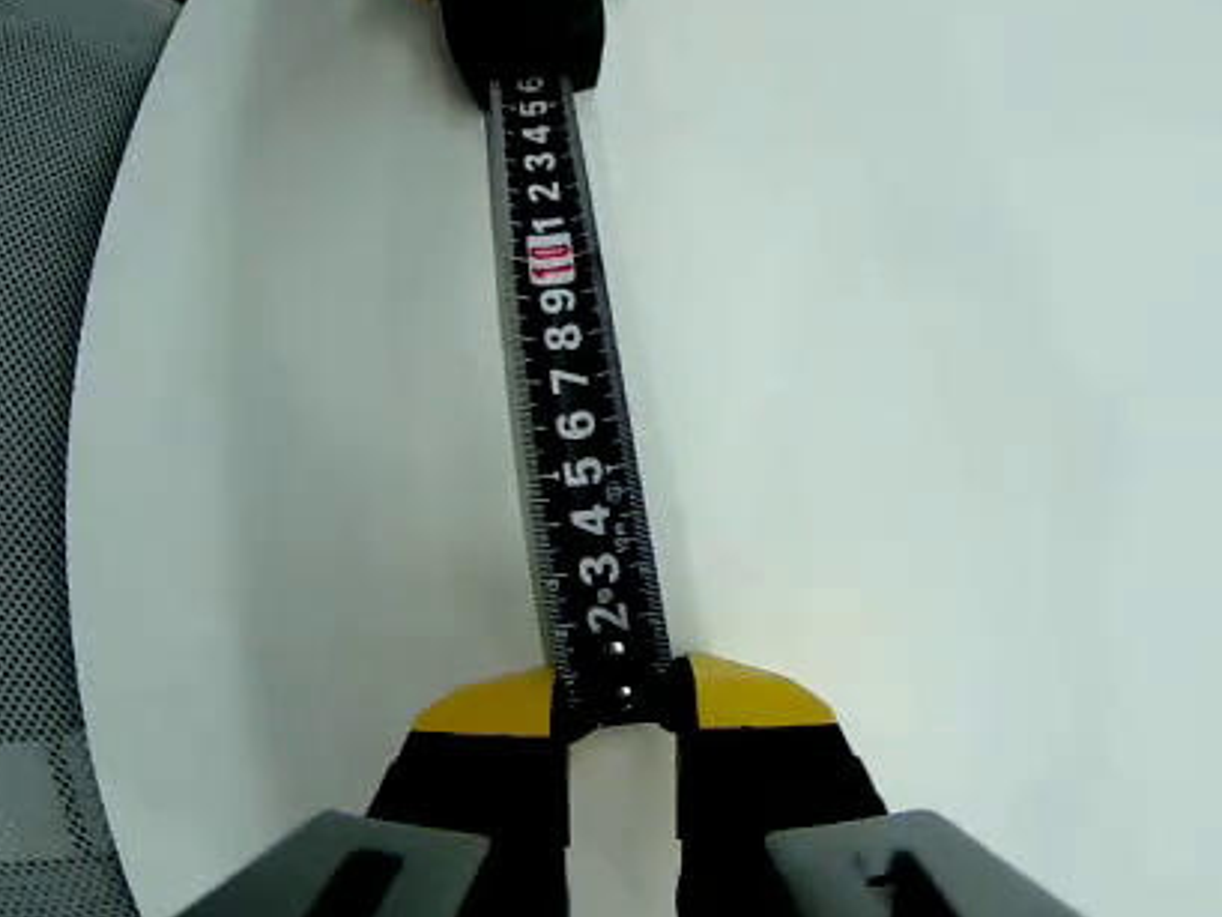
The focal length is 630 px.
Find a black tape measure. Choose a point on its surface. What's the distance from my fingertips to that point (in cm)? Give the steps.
Where the fingertips would meet: pixel (648, 659), depth ~ 12.5 cm
Black tape measure: pixel (593, 545), depth ~ 12.4 cm
Forward = object depth - fingertip depth = 12.4 - 12.5 = -0.1 cm
Right of the fingertips ~ -1.1 cm
Down from the fingertips ~ -2.7 cm
Distance = sqrt(forward**2 + right**2 + down**2) = sqrt((-0.1)**2 + (-1.1)**2 + (-2.7)**2) = 2.9 cm
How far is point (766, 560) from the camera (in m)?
0.132
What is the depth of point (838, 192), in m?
0.159
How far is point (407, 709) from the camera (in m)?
0.125
